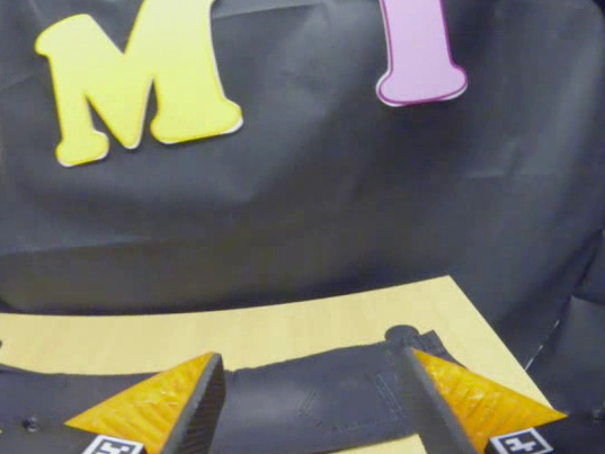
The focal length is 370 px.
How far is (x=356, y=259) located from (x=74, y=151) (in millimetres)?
572

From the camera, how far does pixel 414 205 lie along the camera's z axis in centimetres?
62.3

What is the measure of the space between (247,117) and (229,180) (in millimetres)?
119

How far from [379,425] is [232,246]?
0.409 m

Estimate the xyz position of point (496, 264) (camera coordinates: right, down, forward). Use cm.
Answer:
(40.6, 9.3, 67.4)

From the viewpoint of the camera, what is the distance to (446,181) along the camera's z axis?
1.994 feet

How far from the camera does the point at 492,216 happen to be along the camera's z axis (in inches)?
25.30

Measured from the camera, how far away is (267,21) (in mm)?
473

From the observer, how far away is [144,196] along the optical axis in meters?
0.571

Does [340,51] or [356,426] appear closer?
[356,426]

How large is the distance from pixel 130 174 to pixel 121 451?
0.574 m

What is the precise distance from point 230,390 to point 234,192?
35.1 cm

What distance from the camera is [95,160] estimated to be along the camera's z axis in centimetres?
55.0

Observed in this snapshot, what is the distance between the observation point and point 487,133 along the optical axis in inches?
22.48

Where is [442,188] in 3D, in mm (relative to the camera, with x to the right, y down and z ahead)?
(254, -77, 613)

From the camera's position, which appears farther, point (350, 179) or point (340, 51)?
point (350, 179)

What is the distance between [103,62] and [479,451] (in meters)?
0.684

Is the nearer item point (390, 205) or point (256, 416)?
point (256, 416)

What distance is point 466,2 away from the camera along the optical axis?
0.462m

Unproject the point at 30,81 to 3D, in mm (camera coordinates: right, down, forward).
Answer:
(-524, -307, 485)

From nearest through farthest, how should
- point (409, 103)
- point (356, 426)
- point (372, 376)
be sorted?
point (356, 426), point (372, 376), point (409, 103)

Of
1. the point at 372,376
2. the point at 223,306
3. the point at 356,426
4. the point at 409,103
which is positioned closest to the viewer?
the point at 356,426

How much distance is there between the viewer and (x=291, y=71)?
506 mm
